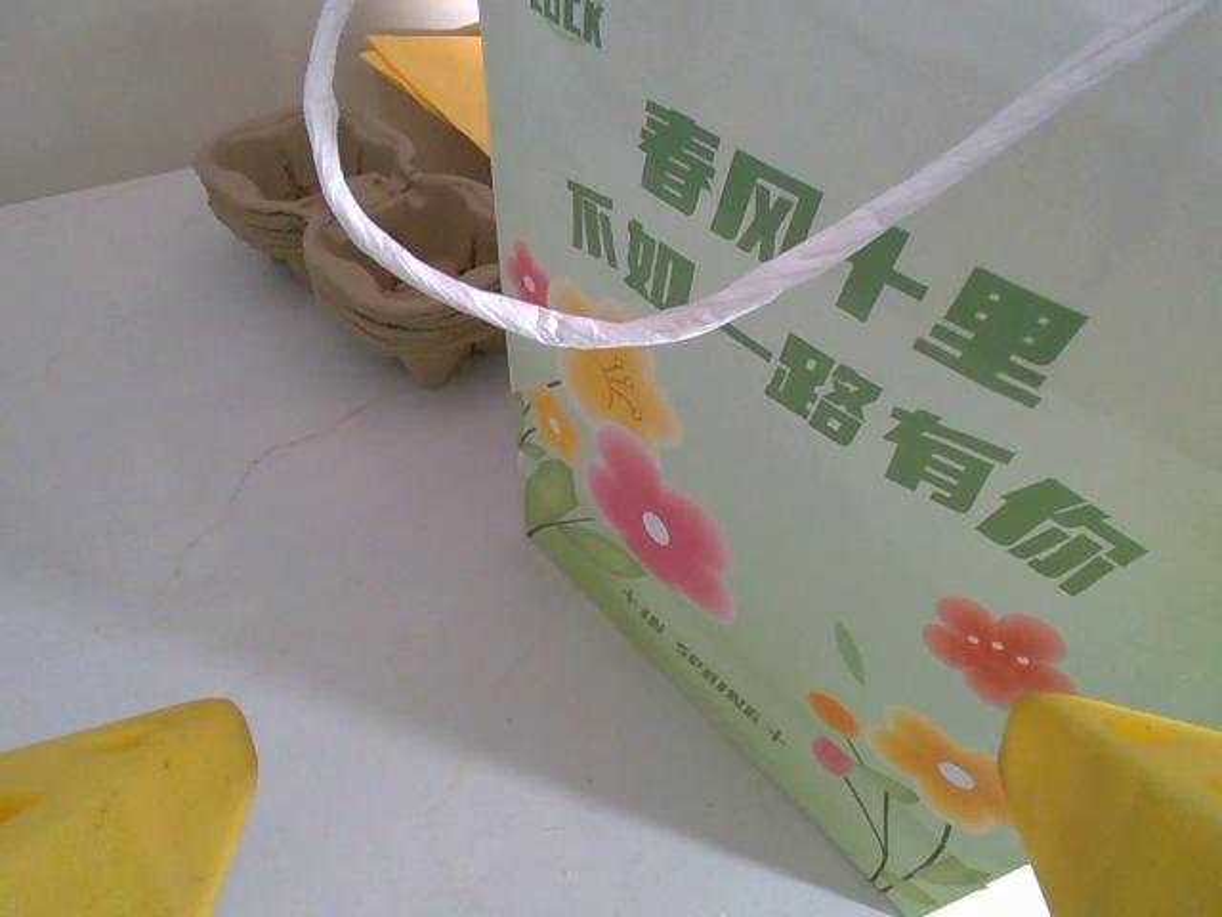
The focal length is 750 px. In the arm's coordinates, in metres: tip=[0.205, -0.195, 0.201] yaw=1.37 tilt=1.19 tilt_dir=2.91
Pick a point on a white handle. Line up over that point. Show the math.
White handle: at (1127, 42)
Going straight down, the gripper lands: below the picture
Gap right in the picture ≈ 0.049 m
Gap up in the picture ≈ 0.049 m
Picture right, in the arm's axes = (cos(yaw), sin(yaw)) = (cos(1.37), sin(1.37)) = (0.199, 0.980)
Picture up, in the arm's axes = (-sin(yaw), cos(yaw)) = (-0.980, 0.199)
Move = gap right * picture right + gap up * picture up = 0.049 * (0.199, 0.980) + 0.049 * (-0.980, 0.199) = (-0.038, 0.058) m
Goal = tip + move = (0.205, -0.195) + (-0.038, 0.058) = (0.167, -0.137) m
Length of the move = sqrt((-0.038)^2 + 0.058^2) = 0.069 m
Lined up before the move (within 0.02 m)? 0.069 >= 0.02, so no
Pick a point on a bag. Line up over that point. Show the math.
Bag: at (909, 501)
Going straight down, the gripper lands: below the picture
Gap right in the picture ≈ 0.056 m
Gap up in the picture ≈ 0.053 m
Picture right, in the arm's axes = (cos(yaw), sin(yaw)) = (cos(1.37), sin(1.37)) = (0.199, 0.980)
Picture up, in the arm's axes = (-sin(yaw), cos(yaw)) = (-0.980, 0.199)
Move = gap right * picture right + gap up * picture up = 0.056 * (0.199, 0.980) + 0.053 * (-0.980, 0.199) = (-0.041, 0.065) m
Goal = tip + move = (0.205, -0.195) + (-0.041, 0.065) = (0.164, -0.130) m
Length of the move = sqrt((-0.041)^2 + 0.065^2) = 0.077 m
Lined up before the move (within 0.02 m)? 0.077 >= 0.02, so no
